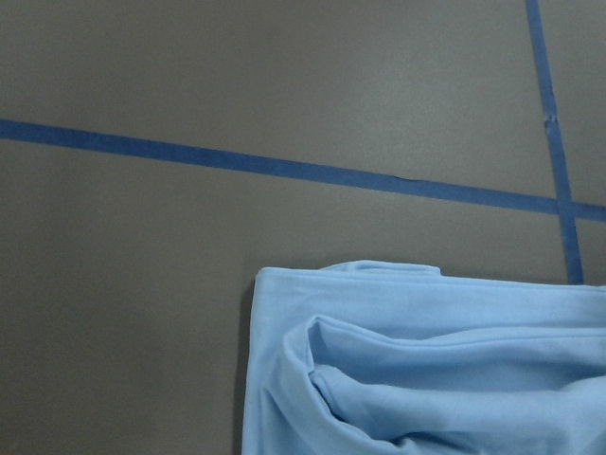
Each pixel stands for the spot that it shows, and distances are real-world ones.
The distance of the spot at x=77, y=175 from the spot at x=298, y=66 is about 5.1 in.
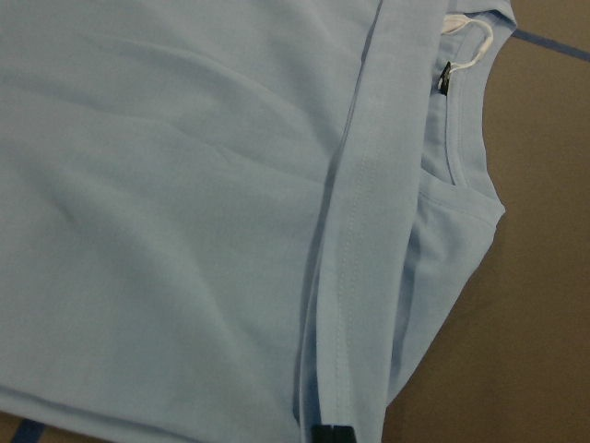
The distance of the spot at x=212, y=25 from the spot at x=462, y=77 is about 6.6 in.
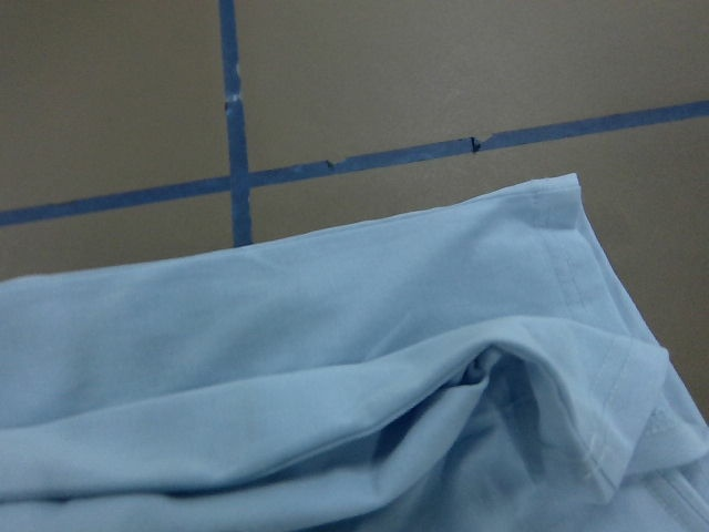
The distance of the spot at x=95, y=452 from the spot at x=95, y=466 is about 0.2 in.
